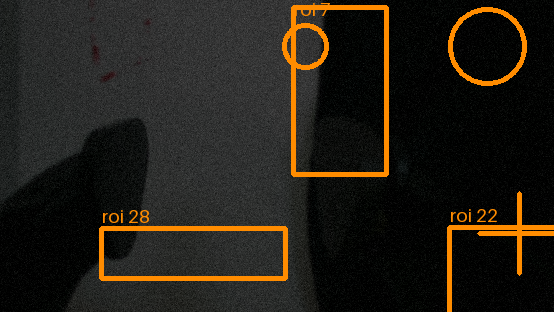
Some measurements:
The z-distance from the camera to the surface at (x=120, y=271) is 0.27 metres.
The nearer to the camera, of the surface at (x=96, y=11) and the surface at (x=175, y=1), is the surface at (x=175, y=1).
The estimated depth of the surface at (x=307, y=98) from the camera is 0.22 metres.
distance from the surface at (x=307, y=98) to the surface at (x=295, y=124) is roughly 0.02 metres
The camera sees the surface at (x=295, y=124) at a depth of 0.22 metres.
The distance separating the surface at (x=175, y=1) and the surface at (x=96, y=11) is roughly 0.12 metres.
